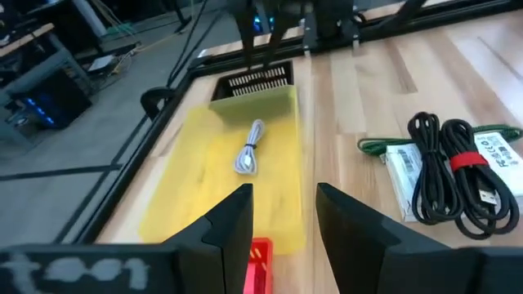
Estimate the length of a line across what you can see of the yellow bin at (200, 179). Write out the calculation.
Physical span: about 19.4 cm
Edges: (164, 173), (301, 169)
Span in pixels = sqrt((301 - 164)^2 + (173 - 169)^2) = 137 px
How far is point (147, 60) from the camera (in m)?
3.95
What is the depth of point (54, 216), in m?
1.88
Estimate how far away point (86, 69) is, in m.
3.96
